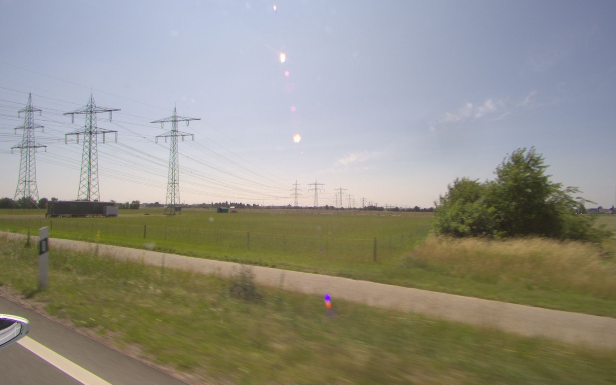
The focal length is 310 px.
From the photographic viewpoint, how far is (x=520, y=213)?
22.3 metres

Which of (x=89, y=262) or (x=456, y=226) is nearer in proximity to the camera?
(x=89, y=262)

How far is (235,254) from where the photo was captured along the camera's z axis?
16.6 m

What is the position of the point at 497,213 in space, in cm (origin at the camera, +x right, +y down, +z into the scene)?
(1270, 99, 2120)

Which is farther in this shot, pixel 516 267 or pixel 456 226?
pixel 456 226

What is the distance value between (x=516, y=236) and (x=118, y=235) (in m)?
29.1

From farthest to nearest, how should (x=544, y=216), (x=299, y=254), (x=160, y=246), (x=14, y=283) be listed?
1. (x=544, y=216)
2. (x=160, y=246)
3. (x=299, y=254)
4. (x=14, y=283)

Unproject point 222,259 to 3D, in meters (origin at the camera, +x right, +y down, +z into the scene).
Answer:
(-4.20, 2.90, 15.48)

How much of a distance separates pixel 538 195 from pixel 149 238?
2636cm

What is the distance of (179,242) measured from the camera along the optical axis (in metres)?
21.1

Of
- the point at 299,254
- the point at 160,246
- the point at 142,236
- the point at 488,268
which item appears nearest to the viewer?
the point at 488,268

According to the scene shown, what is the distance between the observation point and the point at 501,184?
2199 centimetres

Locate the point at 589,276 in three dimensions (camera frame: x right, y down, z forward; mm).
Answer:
(10426, 2793, 11670)

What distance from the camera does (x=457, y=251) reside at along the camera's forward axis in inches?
628

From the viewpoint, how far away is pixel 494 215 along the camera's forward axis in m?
21.2

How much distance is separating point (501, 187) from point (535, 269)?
30.5 feet

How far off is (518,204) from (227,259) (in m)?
18.4

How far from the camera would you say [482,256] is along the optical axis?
13855 millimetres

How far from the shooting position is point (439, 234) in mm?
21255

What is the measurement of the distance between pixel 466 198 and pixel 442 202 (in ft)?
6.84

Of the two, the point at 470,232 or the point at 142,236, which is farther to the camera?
the point at 142,236

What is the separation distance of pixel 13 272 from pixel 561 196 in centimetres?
3228

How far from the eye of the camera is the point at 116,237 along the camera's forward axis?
24.0 metres
